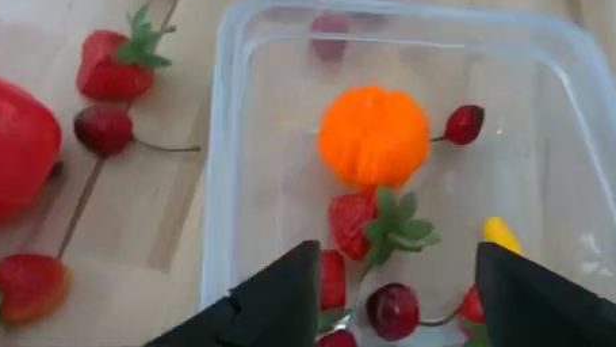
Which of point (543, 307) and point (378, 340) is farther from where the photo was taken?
point (378, 340)

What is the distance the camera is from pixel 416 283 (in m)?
0.20

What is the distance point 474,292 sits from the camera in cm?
17.7

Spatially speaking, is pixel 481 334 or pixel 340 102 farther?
pixel 340 102

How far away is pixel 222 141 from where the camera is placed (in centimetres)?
15.1

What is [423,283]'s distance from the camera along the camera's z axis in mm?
203

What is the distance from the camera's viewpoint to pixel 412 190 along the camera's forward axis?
22.4 cm

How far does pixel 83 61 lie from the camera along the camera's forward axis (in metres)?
0.21

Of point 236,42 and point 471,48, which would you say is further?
point 471,48

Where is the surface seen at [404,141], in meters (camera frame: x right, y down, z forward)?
(0.042, -0.014, 0.188)

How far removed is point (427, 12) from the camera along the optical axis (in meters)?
0.18

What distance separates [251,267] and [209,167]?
0.07 m

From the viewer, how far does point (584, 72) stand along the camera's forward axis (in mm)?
189

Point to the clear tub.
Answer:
(241,138)

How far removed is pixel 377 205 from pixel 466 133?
2.93 inches

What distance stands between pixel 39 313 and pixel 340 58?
18.9cm

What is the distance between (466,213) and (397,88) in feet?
0.27

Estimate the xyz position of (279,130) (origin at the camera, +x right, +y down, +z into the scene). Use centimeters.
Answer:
(-1.4, -2.2, 23.3)
